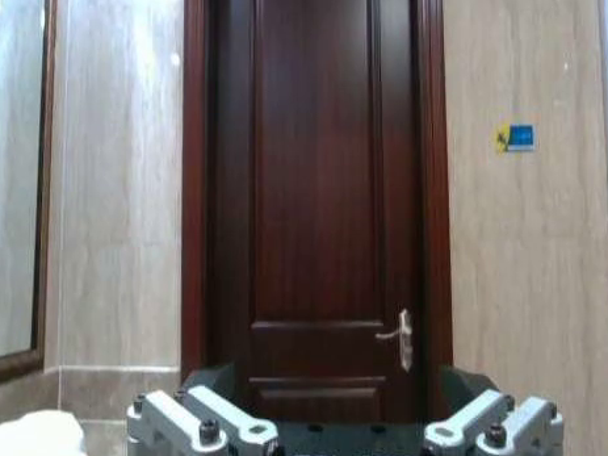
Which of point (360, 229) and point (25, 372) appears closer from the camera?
point (25, 372)

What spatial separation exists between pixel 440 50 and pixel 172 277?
3.157ft

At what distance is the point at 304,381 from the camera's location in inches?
53.08

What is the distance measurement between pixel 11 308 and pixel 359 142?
112.7 cm

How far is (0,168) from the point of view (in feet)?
4.343

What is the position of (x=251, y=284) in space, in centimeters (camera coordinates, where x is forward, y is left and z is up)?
(136.5, 16.9, -13.5)

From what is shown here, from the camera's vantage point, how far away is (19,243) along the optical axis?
51.67 inches

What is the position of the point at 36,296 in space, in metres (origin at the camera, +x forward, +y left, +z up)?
(1.152, 0.717, -0.137)

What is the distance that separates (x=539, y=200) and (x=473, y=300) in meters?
0.300

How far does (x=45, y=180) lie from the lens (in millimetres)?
1189

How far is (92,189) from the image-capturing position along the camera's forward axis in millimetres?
1325

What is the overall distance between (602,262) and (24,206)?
1.749 metres

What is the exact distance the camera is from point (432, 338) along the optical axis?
1.248m

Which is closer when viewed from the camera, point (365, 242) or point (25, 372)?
point (25, 372)

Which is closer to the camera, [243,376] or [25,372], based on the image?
[25,372]

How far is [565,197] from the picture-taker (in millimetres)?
1256

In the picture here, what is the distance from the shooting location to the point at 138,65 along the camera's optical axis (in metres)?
1.345

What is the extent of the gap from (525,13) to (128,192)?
4.236ft

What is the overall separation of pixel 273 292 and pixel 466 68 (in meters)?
0.791

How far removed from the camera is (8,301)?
1.292 metres

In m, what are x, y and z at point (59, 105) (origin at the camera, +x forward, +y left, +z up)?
(1.338, 0.757, 0.283)
